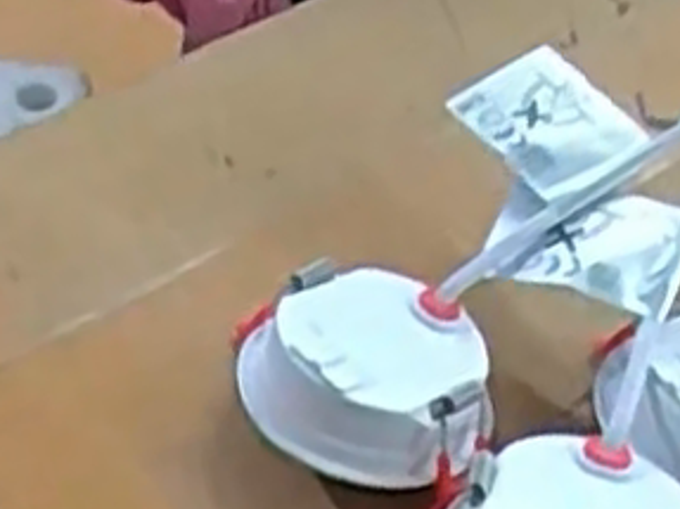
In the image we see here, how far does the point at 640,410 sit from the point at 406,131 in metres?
0.15

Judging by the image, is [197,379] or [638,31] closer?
[197,379]

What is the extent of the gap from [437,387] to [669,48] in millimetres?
221

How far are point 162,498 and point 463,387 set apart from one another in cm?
8.8

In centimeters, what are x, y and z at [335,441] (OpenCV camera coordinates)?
(-0.1, 4.9, 41.9)

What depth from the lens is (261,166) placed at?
1.732ft

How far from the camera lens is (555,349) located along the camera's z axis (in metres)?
0.46

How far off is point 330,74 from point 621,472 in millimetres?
202

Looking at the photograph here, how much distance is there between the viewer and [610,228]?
1.492 feet

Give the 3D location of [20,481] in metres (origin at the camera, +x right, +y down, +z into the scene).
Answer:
(-0.086, 0.061, 0.429)

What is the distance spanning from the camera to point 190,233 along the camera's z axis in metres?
0.50

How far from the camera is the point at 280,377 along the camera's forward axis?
1.405 feet

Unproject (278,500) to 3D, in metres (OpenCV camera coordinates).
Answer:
(-0.017, 0.067, 0.434)

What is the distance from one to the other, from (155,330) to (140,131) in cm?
8.9

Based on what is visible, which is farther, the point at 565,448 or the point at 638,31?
the point at 638,31

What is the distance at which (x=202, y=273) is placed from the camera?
1.616ft

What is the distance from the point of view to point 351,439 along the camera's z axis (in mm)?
419

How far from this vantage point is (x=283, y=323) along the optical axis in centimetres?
43.6

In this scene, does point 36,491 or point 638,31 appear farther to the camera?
point 638,31

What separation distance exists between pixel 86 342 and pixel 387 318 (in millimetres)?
92

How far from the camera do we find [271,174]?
1.724 ft
